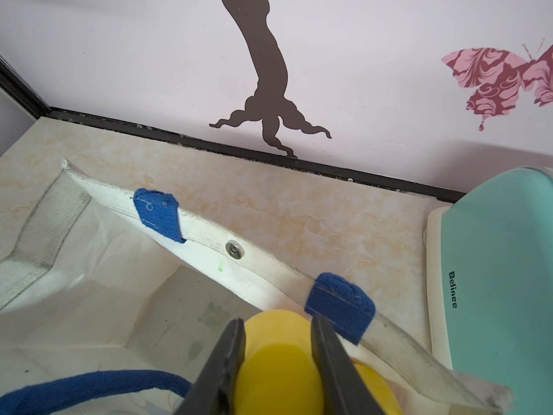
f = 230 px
pixel (207, 161) z-depth: 18.9 inches.
pixel (419, 76) depth value: 12.7 inches.
camera depth of pixel (420, 276): 14.5 inches.
Euclidean distance pixel (419, 76) to pixel (145, 60): 17.7 inches.
pixel (44, 209) or pixel (145, 60) farther away: Pixel (145, 60).
depth to pixel (309, 70): 13.9 inches.
measured depth of pixel (207, 312): 13.9 inches.
